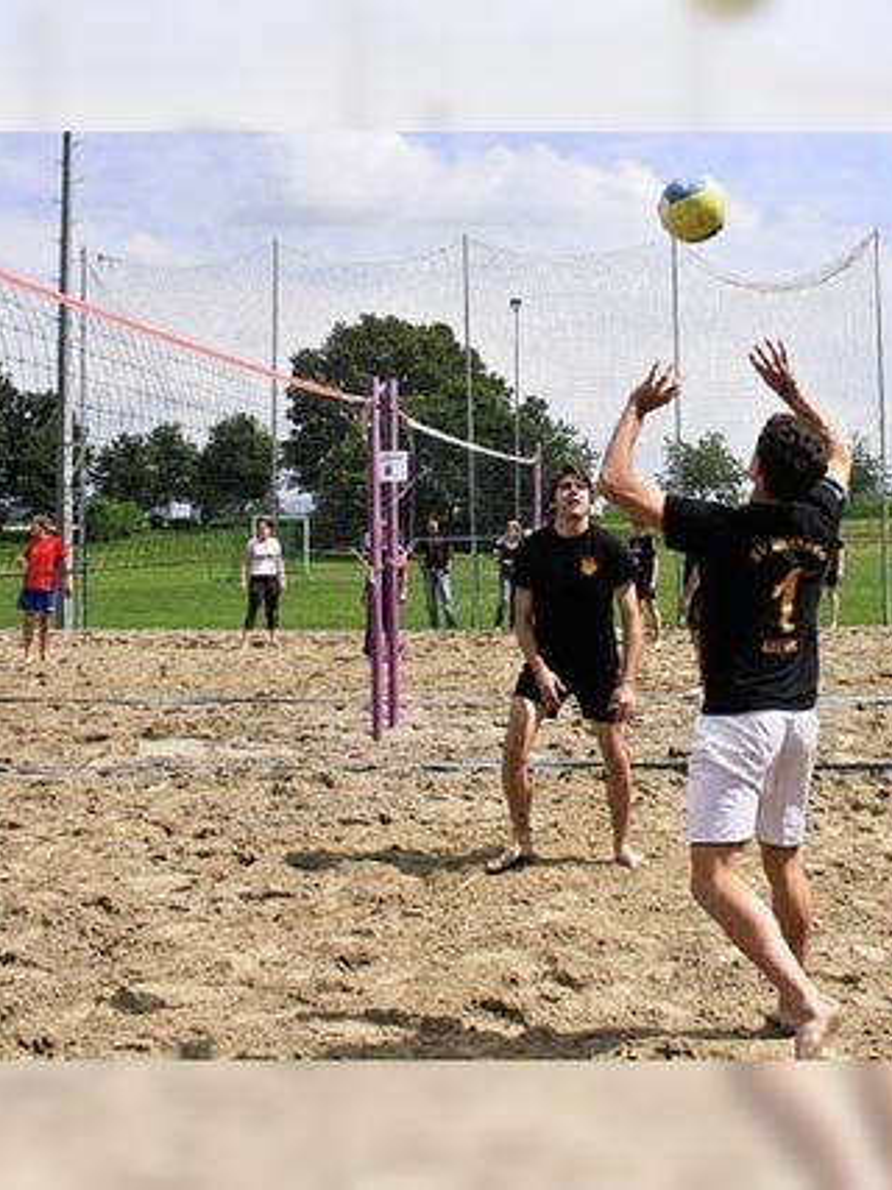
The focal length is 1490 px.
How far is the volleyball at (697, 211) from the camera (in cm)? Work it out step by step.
Edges: (658, 211), (727, 211)
Actual span ≈ 30.5 cm
Span in the image = 727 − 658 = 69 px
Distance from the camera = focal length × actual span / span in the image = 1490 × 30.5 / 69 = 658.6 cm
